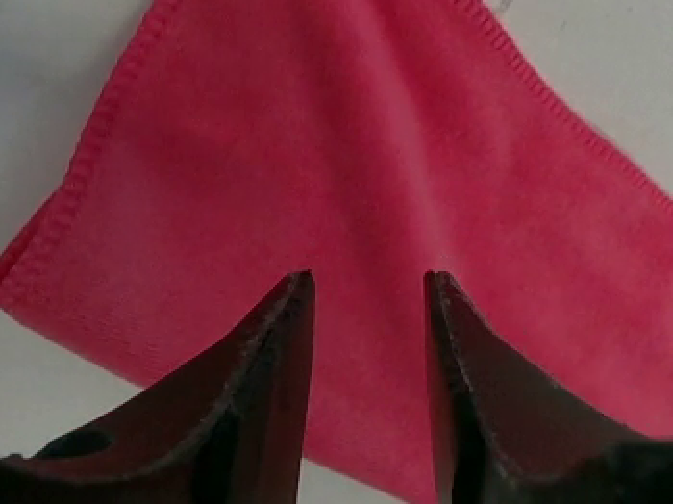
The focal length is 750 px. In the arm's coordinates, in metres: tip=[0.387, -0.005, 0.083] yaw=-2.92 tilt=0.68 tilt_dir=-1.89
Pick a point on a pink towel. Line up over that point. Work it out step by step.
Pink towel: pixel (316, 102)
Spot straight below the gripper: (284, 180)
Gap right in the picture ~ 0.009 m
Gap up in the picture ~ 0.022 m
Picture right, in the arm's axes = (cos(yaw), sin(yaw)) = (cos(-2.92), sin(-2.92)) = (-0.976, -0.220)
Picture up, in the arm's axes = (-sin(yaw), cos(yaw)) = (0.220, -0.976)
Move = gap right * picture right + gap up * picture up = 0.009 * (-0.976, -0.220) + 0.022 * (0.220, -0.976) = (-0.004, -0.023) m
Goal = tip + move = (0.387, -0.005) + (-0.004, -0.023) = (0.383, -0.028) m
Distance to move = sqrt((-0.004)**2 + (-0.023)**2) = 0.023 m
Lined up before the move (within 0.02 m)? 0.023 >= 0.02, so no
